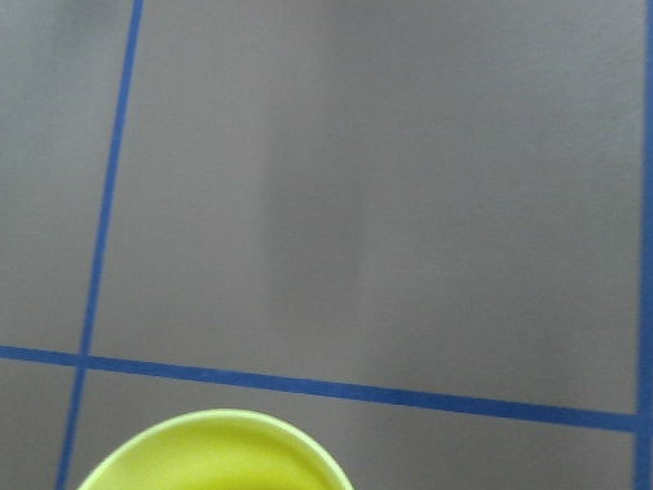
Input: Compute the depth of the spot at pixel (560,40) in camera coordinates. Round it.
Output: 0.40 metres
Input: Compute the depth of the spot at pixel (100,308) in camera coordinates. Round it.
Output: 0.46 metres
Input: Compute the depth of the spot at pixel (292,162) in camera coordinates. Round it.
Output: 0.44 metres
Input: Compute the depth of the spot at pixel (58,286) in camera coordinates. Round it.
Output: 0.48 metres
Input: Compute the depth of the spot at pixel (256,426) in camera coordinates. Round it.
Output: 0.18 metres
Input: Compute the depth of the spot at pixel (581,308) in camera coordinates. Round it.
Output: 0.37 metres
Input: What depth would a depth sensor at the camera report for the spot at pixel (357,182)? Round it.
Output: 0.42 metres
